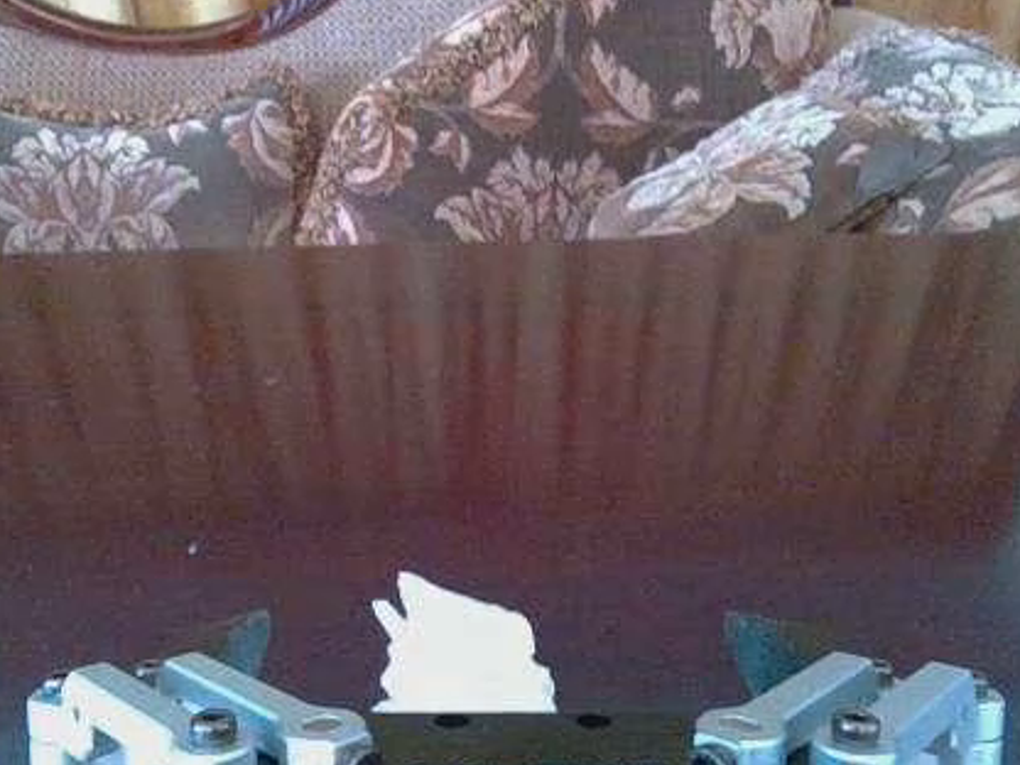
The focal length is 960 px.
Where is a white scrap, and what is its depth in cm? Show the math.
Position in the image: (457, 646)
Opposite edges: (388, 642), (535, 642)
Size in the image = 535 - 388 = 147 px
Actual size ~ 3.8 cm
Depth = focal length * actual size / size in the image = 960 * 3.8 / 147 = 24.8 cm
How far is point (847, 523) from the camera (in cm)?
28.9
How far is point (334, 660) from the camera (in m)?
0.247
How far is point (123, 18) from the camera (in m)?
1.958
